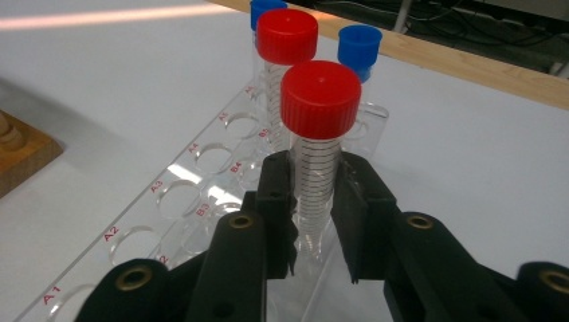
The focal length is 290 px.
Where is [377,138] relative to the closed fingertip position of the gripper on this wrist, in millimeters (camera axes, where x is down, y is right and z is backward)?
(-24, 67, -124)

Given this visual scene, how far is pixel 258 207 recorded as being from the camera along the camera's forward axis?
74mm

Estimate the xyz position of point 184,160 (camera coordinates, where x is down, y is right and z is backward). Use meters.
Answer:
(0.000, -0.045, -0.133)

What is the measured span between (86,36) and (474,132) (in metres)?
0.412

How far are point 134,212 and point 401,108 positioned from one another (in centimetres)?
23.1

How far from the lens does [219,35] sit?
33.5 centimetres

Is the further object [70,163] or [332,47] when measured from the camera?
[332,47]

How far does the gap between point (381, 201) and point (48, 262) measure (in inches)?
7.71

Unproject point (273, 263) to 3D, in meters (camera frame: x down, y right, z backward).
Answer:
(0.027, -0.003, -0.077)

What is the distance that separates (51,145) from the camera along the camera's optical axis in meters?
0.212

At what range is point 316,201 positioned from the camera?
0.307ft

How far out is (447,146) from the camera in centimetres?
23.3

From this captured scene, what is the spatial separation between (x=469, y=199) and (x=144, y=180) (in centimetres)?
22.9

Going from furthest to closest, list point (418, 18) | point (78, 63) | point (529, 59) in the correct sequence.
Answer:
point (418, 18) → point (529, 59) → point (78, 63)

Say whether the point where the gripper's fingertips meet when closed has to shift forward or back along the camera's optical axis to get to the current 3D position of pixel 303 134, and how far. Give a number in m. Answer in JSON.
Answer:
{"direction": "back", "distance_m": 0.048}

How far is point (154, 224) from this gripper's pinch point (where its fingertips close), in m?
0.061

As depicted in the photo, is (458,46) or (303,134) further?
(458,46)

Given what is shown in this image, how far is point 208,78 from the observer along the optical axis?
28.4 centimetres

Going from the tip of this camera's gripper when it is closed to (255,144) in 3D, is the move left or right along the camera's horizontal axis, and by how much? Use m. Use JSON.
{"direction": "left", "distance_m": 0.022}

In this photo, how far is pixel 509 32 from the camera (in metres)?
1.598

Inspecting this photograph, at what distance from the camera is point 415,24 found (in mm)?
1636

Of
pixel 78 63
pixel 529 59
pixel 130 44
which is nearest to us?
pixel 78 63

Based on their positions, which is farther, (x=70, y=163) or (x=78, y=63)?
(x=78, y=63)

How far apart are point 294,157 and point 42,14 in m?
0.453

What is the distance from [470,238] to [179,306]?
0.188m

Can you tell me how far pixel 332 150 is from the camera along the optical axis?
7.6 cm

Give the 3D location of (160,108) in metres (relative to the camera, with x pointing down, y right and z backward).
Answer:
(-0.046, -0.109, -0.256)
